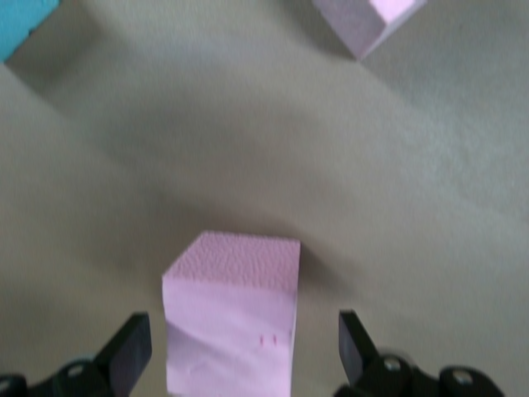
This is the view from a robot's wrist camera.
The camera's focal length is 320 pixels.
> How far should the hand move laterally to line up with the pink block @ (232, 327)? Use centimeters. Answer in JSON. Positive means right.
{"right_cm": -0.4}
